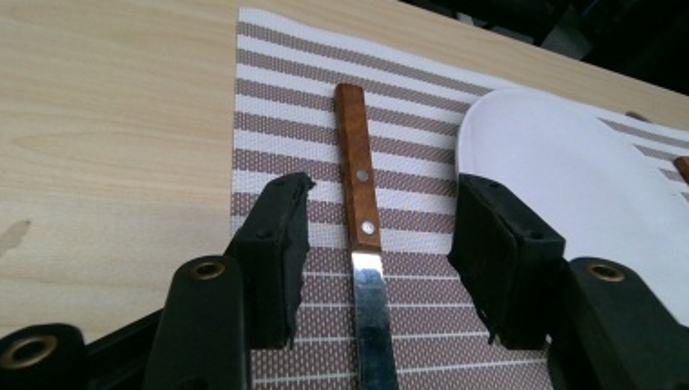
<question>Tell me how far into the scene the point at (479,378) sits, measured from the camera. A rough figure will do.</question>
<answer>I'd estimate 16 cm.</answer>
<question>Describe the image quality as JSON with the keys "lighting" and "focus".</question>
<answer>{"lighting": "moderate indoor light, dark in the top right corner", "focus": "slightly soft"}</answer>
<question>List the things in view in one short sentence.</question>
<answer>A knife with a wooden handle, a white plate, a striped placemat, a light wooden table and black gripper fingers are in view.</answer>
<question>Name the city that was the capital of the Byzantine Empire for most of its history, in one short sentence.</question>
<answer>The capital of the Byzantine Empire was Constantinople.</answer>
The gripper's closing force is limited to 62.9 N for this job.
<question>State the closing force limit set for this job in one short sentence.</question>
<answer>The closing force is limited to 62.9 N.</answer>
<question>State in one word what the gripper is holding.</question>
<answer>Nothing</answer>
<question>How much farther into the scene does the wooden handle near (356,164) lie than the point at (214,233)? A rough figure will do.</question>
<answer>Roughly 3 cm.</answer>
